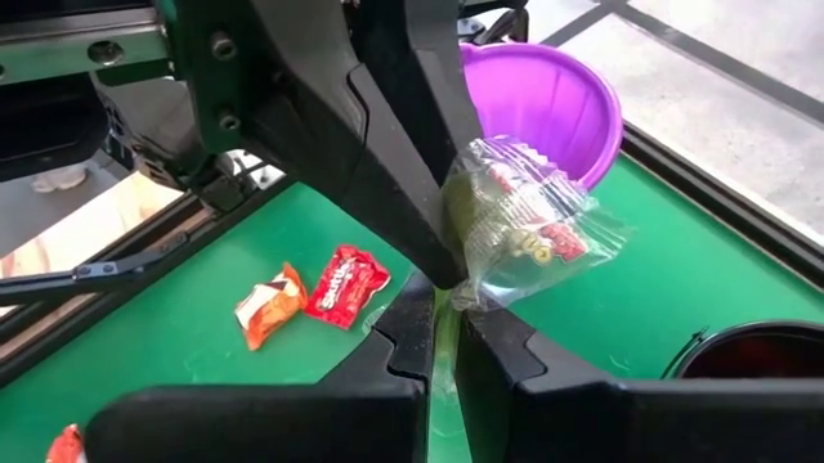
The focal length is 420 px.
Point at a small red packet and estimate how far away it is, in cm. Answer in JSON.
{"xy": [355, 277], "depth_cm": 41.4}
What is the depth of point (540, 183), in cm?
9.3
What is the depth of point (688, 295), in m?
0.355
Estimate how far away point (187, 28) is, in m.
0.080
